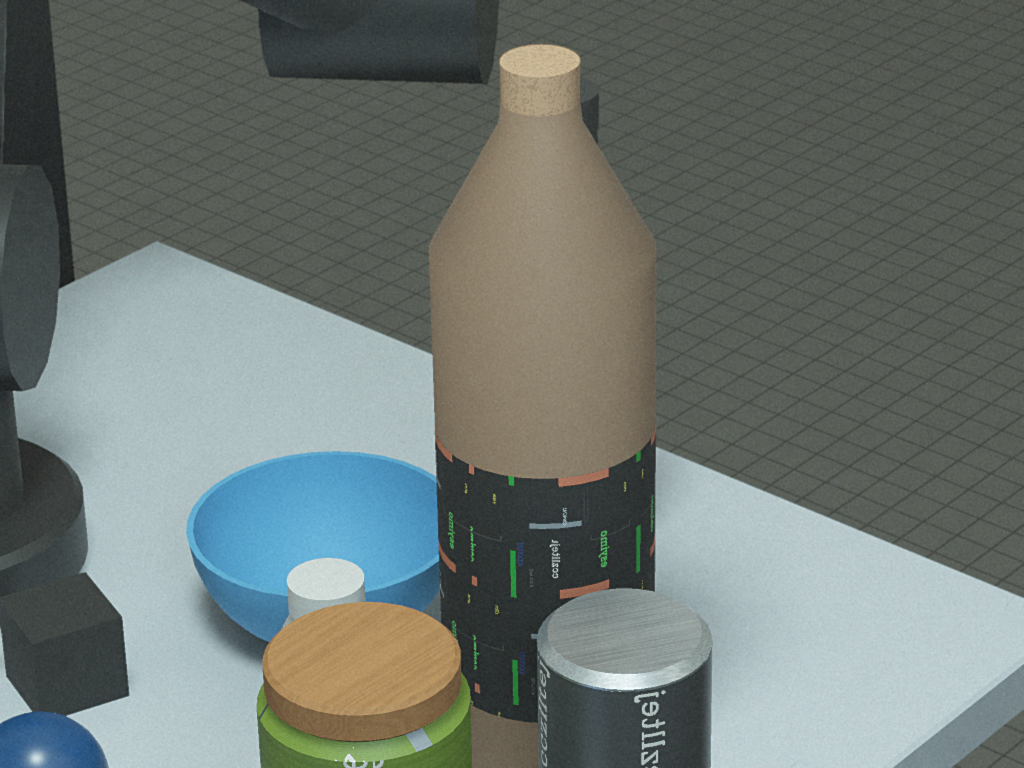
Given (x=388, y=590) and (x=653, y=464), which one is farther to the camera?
(x=388, y=590)

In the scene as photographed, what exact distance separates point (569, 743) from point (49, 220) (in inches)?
15.08

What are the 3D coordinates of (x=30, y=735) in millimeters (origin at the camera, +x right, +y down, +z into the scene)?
(-190, 139, 1292)

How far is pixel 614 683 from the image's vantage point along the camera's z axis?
1.206 m

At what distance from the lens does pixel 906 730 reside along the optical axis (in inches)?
54.37

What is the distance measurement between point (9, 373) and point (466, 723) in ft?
1.035

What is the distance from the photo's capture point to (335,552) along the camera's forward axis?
4.891 feet

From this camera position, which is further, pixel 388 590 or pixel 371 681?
pixel 388 590

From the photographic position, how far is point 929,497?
124.00 inches

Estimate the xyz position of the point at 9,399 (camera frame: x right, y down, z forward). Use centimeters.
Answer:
(-22.4, 0.7, 146.3)

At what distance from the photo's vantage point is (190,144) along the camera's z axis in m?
3.871

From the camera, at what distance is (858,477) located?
3184 mm

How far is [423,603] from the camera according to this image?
141.8 cm

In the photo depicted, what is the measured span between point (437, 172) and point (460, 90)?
0.753ft

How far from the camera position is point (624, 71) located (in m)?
4.032

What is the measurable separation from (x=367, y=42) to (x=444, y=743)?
528mm
